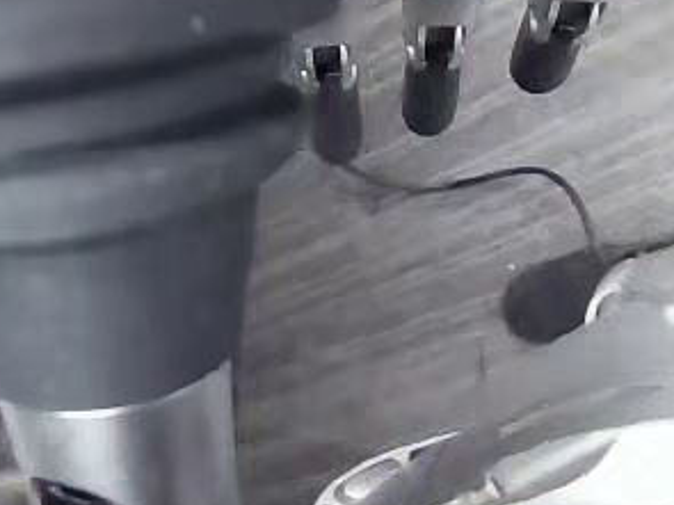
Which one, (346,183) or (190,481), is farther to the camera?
(346,183)

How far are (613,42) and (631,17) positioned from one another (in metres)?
0.024

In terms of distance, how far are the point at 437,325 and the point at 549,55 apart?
0.515m

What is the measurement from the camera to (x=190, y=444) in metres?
0.058

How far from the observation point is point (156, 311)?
53mm

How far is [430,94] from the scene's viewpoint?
0.183 metres

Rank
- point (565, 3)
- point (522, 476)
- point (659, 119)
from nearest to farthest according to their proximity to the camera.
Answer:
point (522, 476) < point (565, 3) < point (659, 119)

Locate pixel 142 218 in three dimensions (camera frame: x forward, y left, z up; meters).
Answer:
(0.050, 0.014, 0.002)

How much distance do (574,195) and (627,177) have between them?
1.71 inches

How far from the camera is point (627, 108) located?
64.8 centimetres

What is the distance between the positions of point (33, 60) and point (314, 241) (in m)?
0.674

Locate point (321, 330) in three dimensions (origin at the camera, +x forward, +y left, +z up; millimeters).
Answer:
(706, 16, -80)

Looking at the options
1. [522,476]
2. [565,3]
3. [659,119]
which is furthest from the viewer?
[659,119]

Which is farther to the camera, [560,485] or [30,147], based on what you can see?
[560,485]

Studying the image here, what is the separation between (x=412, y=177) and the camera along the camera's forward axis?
69.6 cm

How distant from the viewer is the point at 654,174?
0.635 m

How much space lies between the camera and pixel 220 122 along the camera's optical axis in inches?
2.17

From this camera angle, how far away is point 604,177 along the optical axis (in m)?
0.646

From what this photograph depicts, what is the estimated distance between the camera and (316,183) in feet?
2.375

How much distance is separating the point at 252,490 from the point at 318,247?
0.875ft

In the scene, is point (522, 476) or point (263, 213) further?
point (263, 213)

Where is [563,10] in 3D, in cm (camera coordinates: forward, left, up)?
(15.1, -4.4, 4.7)

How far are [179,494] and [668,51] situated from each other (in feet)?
2.226
